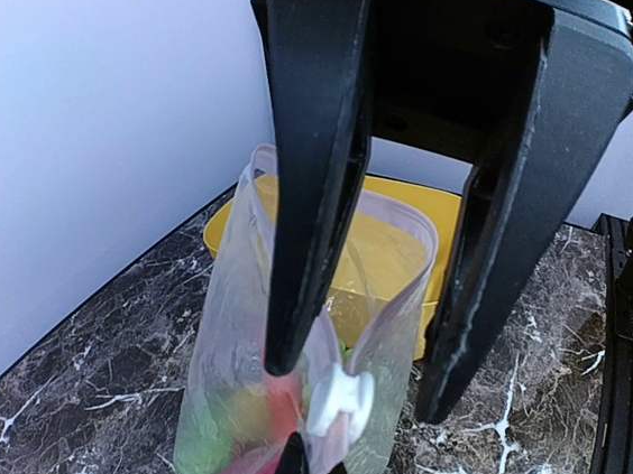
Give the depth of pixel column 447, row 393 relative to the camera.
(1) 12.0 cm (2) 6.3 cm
(2) 6.3 cm
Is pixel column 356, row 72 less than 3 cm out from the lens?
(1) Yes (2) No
(2) No
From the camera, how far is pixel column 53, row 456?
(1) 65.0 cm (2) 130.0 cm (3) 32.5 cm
(3) 32.5 cm
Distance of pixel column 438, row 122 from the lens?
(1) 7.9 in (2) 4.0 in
(2) 4.0 in
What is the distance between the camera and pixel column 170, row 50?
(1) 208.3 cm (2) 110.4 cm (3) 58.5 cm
(3) 58.5 cm
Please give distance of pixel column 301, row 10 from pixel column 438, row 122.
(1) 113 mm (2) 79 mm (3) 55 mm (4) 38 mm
(3) 55 mm
